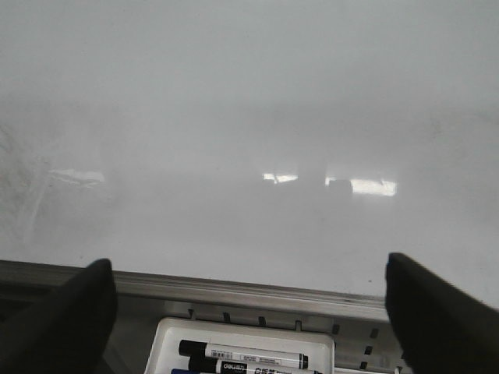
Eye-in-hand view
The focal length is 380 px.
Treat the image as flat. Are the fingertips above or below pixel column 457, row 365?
above
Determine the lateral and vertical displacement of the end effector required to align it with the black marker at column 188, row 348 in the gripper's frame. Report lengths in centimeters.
left: 6.9 centimetres, down: 26.0 centimetres
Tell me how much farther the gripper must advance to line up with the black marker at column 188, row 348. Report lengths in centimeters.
24.0 centimetres
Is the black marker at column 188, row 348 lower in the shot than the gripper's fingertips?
yes
